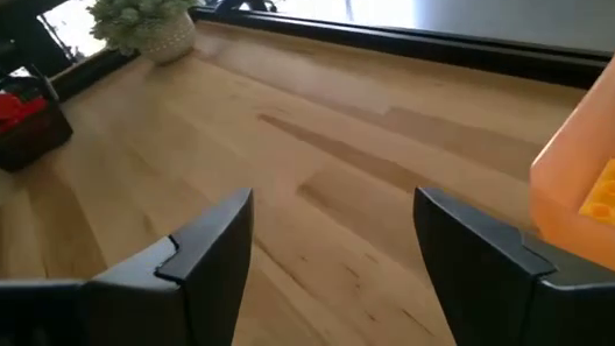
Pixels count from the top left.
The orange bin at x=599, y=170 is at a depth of 19.3 centimetres.
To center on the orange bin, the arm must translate right.
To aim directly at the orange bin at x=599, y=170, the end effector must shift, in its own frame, down.
